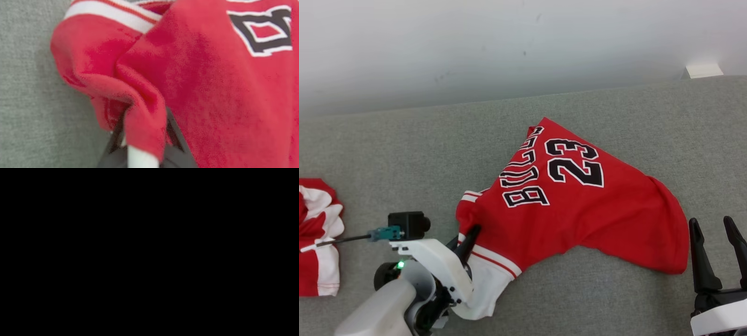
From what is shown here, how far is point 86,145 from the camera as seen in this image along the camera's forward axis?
0.114m

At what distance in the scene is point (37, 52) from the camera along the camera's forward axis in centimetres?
12.4

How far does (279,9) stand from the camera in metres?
0.143

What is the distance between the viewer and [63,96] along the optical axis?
0.119 meters

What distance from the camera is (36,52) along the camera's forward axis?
0.404 feet

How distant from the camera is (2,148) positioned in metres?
0.097

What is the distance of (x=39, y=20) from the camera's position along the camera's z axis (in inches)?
5.25

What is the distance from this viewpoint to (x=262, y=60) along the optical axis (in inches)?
4.80
